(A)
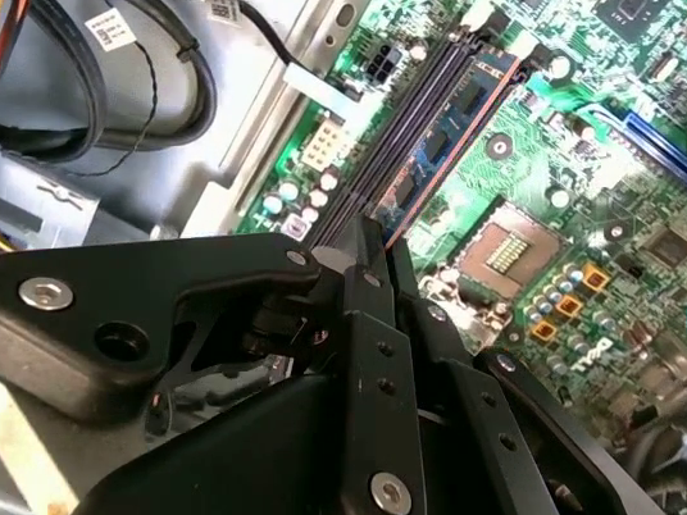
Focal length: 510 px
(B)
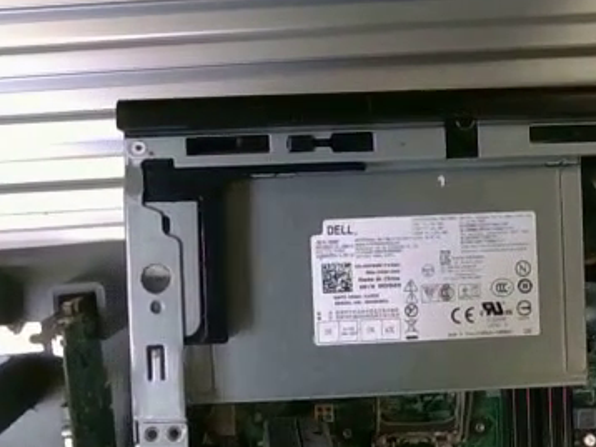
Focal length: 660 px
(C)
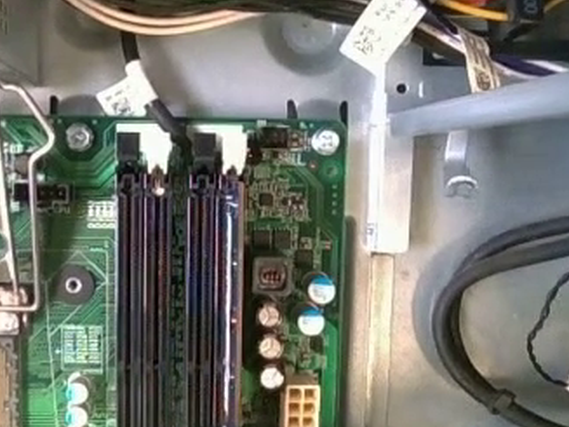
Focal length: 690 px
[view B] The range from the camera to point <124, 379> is 0.365 meters.
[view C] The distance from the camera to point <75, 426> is 0.200 meters.
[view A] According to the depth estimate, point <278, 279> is 0.104 meters from the camera.
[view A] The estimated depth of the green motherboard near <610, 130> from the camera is 0.219 meters.
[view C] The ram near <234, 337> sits 0.190 meters from the camera.
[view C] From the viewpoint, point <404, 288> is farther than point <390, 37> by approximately 0.048 meters.
